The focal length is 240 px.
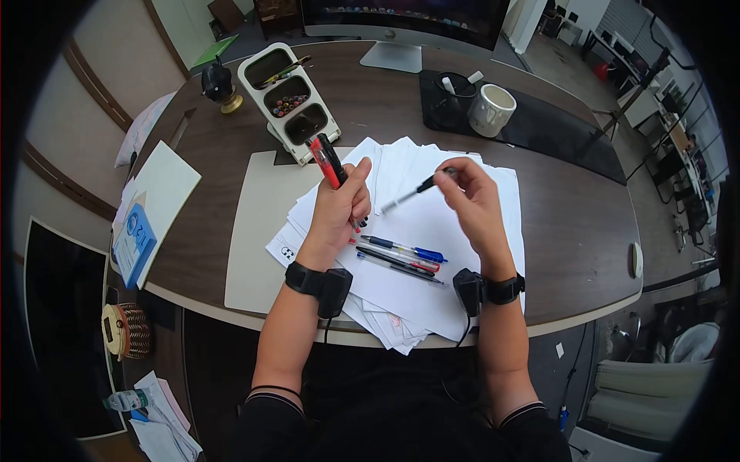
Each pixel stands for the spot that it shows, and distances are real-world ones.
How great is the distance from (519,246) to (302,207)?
0.40m

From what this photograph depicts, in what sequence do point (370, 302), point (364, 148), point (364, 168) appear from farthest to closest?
point (364, 148) → point (370, 302) → point (364, 168)

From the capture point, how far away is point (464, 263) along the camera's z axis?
0.37 m

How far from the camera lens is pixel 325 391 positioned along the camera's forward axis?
416 mm

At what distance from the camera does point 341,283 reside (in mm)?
289

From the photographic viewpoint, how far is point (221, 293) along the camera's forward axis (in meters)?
0.35

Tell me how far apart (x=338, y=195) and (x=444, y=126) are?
0.33 metres

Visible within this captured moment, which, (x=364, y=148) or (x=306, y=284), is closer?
(x=306, y=284)

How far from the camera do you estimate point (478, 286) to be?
0.28 metres

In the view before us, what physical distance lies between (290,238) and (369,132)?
10.47 inches

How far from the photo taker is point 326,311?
0.30 m

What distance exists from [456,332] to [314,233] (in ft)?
0.87

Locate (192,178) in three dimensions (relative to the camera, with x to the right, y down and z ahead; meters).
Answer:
(-0.426, -0.128, 0.419)

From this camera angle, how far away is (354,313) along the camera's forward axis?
34.8 centimetres

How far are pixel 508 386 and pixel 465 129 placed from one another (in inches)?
20.23

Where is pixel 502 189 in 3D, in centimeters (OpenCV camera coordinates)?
(24.1, -8.4, 39.7)

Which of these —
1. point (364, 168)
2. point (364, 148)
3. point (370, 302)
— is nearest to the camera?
point (364, 168)

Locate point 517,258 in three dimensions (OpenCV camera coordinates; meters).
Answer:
(0.260, 0.046, 0.375)

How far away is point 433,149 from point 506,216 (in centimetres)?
18.8

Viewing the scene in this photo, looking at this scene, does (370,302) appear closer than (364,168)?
No

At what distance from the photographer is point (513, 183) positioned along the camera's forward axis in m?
0.40

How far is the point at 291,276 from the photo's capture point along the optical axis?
0.30 meters
